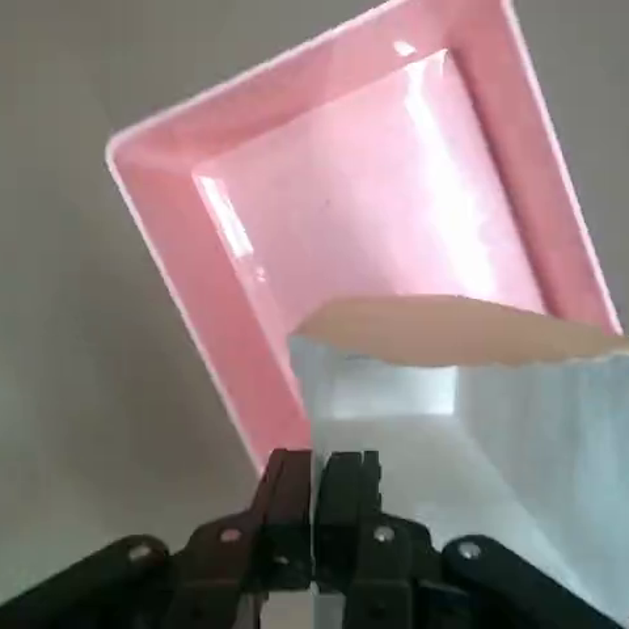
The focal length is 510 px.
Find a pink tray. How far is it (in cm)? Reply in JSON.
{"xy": [333, 173], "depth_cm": 38.3}
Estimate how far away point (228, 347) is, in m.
0.344
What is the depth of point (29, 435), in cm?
44.7
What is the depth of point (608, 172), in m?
0.370
